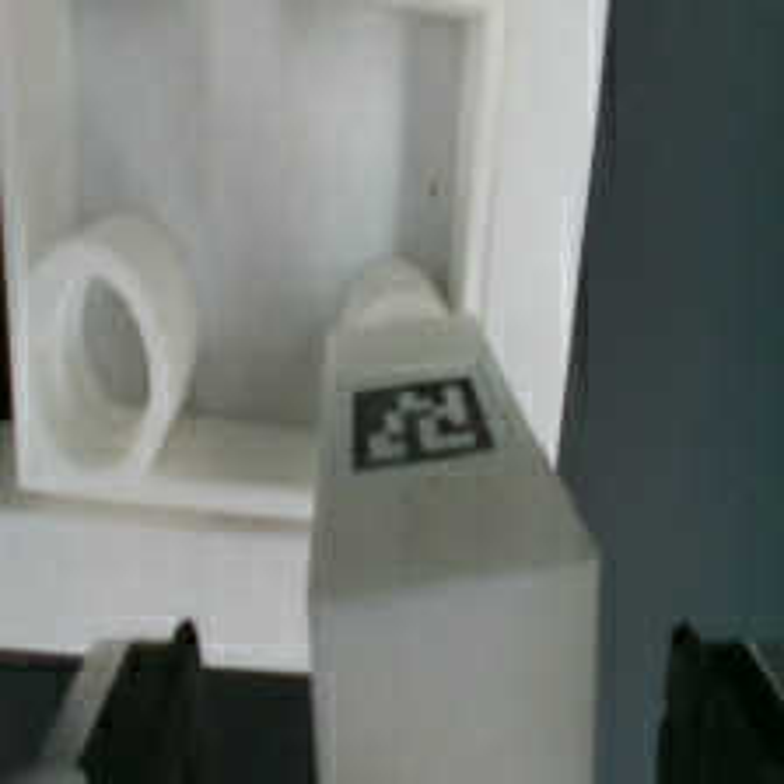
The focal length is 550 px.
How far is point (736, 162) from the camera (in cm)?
15.2
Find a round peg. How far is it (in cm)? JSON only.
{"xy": [124, 344], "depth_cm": 14.3}
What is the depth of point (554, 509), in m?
0.065
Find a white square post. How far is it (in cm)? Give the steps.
Position in the image: (439, 526)
Endpoints: (313, 551), (593, 551)
Apparent span = 593 − 313 = 280 px
Real span ≈ 3.1 cm
Distance = focal length × real span / apparent span = 550 × 3.1 / 280 = 6.1 cm
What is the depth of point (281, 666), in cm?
13.4
